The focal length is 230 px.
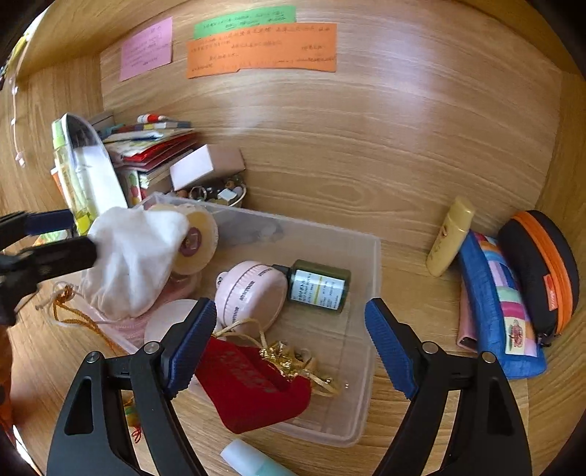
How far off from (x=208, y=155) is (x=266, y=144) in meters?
0.081

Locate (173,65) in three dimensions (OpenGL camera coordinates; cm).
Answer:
(-17.2, 26.4, -22.4)

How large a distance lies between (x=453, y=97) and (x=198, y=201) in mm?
307

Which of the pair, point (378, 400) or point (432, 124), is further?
point (432, 124)

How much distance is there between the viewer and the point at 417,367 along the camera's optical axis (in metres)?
0.062

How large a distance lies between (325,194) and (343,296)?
0.497ft

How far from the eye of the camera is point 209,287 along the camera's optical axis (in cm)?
22.7

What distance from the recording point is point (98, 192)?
0.817 ft

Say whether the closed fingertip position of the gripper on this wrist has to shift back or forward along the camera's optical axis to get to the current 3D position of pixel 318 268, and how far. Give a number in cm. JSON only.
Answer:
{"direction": "forward", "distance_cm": 6.7}

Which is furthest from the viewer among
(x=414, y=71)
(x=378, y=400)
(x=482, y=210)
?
(x=482, y=210)

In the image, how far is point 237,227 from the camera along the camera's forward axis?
22.5 centimetres

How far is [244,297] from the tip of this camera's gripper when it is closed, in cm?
3.8

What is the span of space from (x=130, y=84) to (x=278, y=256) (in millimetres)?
409

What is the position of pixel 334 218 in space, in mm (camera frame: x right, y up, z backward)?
(62, 34, -304)

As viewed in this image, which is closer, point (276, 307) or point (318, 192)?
point (276, 307)

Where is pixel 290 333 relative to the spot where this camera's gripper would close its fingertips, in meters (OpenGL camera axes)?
(0.000, -0.045, -0.063)

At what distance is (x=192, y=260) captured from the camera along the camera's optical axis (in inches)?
8.06

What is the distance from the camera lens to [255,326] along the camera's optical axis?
15.4 centimetres

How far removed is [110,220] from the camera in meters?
0.152

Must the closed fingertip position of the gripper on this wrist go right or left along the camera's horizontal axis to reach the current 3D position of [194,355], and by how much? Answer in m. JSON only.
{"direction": "left", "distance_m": 0.040}

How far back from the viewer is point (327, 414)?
0.135 meters

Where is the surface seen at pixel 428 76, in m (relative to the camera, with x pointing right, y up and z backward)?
(0.149, 0.180, -0.158)

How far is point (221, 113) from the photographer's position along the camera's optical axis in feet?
0.860

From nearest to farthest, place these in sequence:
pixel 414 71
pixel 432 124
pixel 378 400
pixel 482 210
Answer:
pixel 378 400
pixel 414 71
pixel 432 124
pixel 482 210

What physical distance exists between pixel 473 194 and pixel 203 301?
31.1cm

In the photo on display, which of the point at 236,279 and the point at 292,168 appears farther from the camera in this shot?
the point at 292,168

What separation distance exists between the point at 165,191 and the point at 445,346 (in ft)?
1.246
